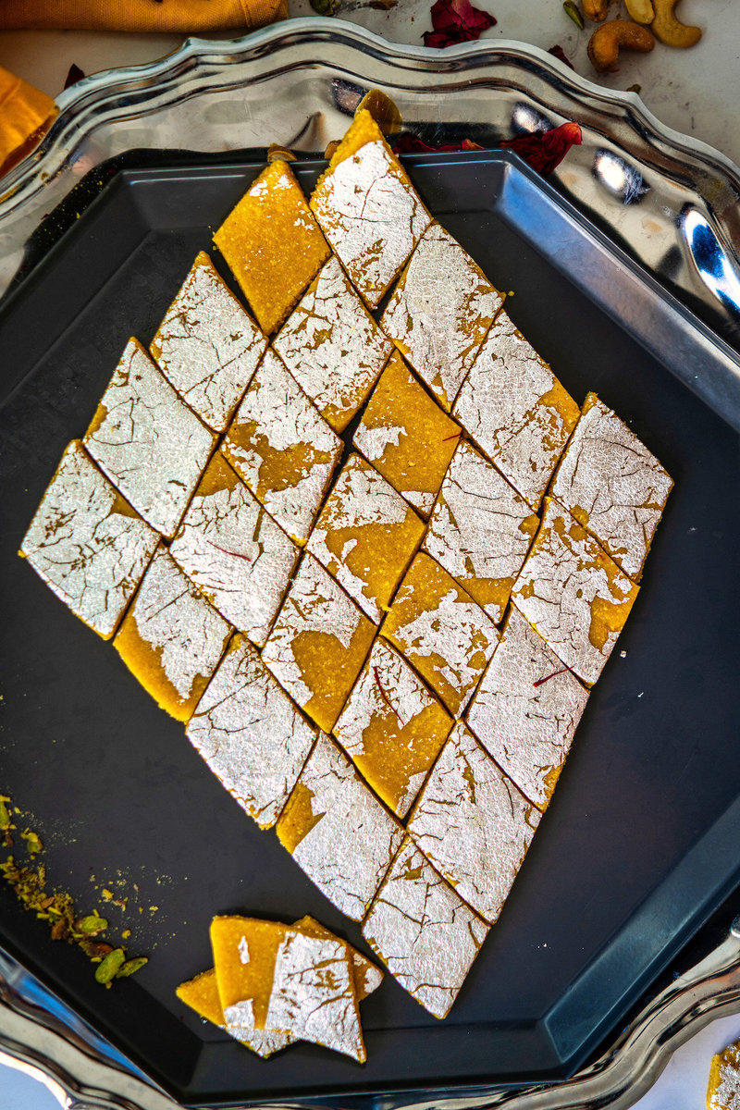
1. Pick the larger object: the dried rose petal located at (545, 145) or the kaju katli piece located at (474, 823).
The kaju katli piece
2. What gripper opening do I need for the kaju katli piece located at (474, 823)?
4 cm
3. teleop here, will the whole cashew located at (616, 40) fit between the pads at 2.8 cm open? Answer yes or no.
Yes
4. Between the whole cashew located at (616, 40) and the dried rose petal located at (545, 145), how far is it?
5 cm
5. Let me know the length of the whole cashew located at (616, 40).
2 cm
